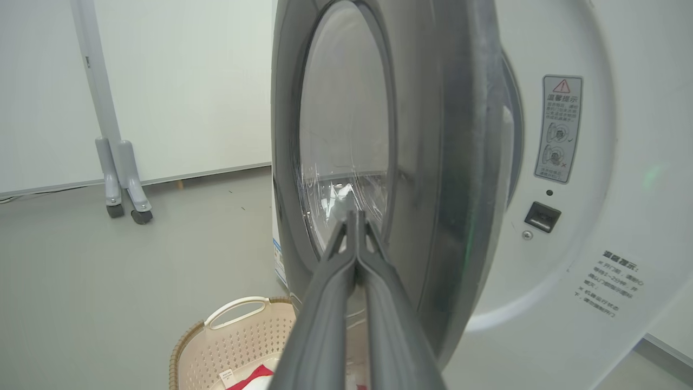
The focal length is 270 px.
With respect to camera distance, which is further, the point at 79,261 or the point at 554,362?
the point at 79,261

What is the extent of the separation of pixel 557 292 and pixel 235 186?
1.362m

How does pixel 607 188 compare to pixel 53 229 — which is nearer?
pixel 607 188

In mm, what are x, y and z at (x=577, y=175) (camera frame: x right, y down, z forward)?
(184, -33, 202)

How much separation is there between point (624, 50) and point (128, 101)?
48.17 inches

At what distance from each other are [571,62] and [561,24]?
29mm

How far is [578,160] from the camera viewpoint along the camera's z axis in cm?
20.0

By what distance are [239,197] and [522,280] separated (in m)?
1.189

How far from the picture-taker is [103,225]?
3.107 feet

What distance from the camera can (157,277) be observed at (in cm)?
73.8

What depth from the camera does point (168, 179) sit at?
1.081m

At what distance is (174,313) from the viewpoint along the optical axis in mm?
634

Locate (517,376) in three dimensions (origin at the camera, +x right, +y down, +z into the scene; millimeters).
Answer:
(177, 163, 263)

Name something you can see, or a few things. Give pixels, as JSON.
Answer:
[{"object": "door", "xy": [444, 163]}]

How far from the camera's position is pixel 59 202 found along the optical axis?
42.83 inches

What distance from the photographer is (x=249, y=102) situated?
3.681 ft

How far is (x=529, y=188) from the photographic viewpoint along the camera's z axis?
0.233 metres

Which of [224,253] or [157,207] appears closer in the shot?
[224,253]
